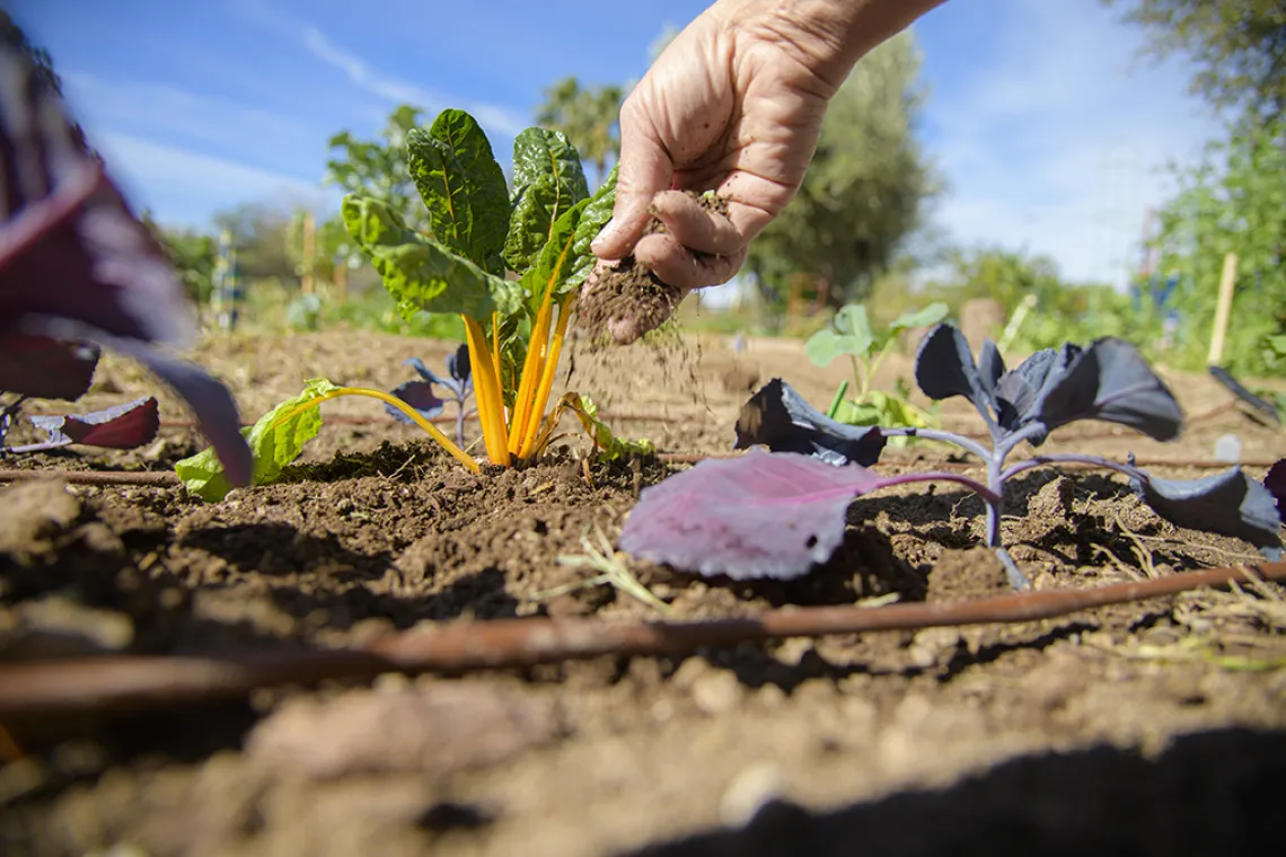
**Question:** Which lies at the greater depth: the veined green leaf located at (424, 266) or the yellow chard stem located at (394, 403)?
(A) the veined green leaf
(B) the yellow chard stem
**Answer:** B

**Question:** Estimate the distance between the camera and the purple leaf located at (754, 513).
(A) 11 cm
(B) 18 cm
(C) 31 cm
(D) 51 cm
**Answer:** C

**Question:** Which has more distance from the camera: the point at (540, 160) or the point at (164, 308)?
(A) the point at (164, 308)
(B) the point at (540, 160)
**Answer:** B

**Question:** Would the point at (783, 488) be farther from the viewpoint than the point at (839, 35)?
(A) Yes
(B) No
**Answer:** B

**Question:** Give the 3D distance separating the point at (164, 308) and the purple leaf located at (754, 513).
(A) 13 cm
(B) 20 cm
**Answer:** B

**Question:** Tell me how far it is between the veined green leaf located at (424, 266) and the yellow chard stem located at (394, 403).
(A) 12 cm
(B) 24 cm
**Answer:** A

